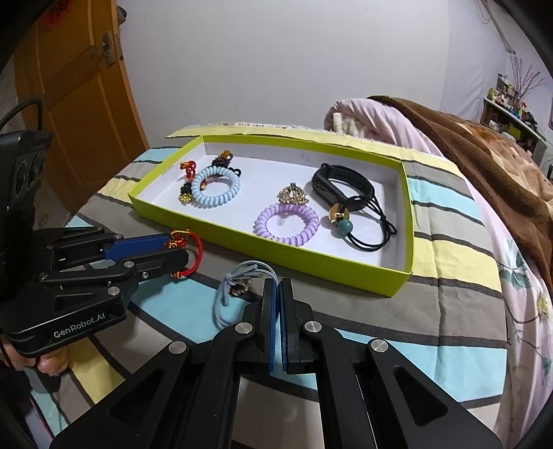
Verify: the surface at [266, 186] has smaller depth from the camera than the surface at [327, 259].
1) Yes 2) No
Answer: 2
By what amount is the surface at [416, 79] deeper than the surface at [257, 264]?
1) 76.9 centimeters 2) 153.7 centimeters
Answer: 1
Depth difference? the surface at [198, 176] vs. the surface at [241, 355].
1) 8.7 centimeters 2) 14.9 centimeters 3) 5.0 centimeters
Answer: 2
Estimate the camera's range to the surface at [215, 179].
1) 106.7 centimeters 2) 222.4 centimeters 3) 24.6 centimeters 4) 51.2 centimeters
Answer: 3
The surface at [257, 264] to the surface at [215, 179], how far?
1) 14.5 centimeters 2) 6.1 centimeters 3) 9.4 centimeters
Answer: 1
